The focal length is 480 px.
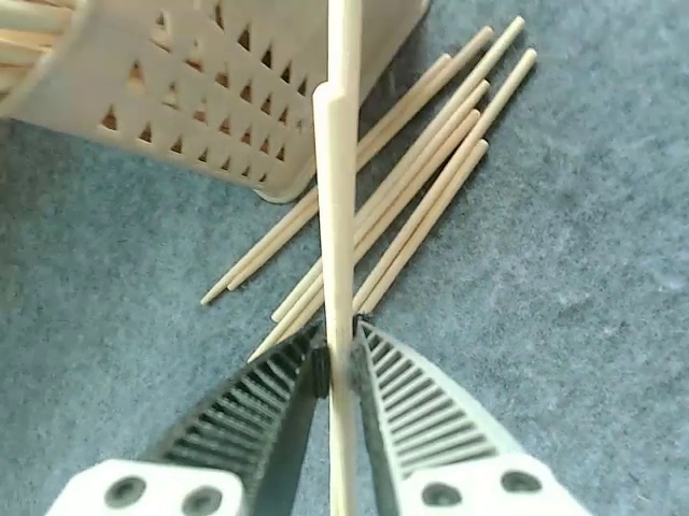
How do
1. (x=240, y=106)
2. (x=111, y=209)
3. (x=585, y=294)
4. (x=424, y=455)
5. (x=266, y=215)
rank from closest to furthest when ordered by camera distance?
1. (x=424, y=455)
2. (x=240, y=106)
3. (x=585, y=294)
4. (x=266, y=215)
5. (x=111, y=209)

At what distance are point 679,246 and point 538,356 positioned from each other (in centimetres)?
7.3

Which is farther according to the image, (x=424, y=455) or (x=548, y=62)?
(x=548, y=62)

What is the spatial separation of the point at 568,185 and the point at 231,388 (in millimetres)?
181

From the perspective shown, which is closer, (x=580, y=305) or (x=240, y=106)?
(x=240, y=106)

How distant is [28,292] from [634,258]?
0.380 m

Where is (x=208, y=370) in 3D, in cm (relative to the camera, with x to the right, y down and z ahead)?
(-8.0, 6.7, 28.8)

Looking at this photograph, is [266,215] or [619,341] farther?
[266,215]

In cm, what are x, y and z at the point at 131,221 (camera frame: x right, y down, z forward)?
(-13.8, -2.3, 31.7)

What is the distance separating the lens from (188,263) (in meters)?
0.298

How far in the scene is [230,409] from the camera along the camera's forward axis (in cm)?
9.7

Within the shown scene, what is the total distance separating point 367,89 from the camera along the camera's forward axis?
0.254 m

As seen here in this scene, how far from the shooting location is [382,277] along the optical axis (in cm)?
24.5

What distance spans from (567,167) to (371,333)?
14.6 cm

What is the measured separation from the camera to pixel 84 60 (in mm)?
131

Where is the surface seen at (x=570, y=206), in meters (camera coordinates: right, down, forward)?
(0.101, -0.023, 0.219)

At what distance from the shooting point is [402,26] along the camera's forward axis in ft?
0.802

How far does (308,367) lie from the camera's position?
0.395 ft

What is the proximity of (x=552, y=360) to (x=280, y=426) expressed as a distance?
0.163 m

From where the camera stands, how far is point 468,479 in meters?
0.074

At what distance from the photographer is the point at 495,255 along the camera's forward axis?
230 millimetres

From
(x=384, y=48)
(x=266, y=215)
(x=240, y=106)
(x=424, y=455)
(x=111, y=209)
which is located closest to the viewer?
(x=424, y=455)

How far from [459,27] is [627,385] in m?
0.183
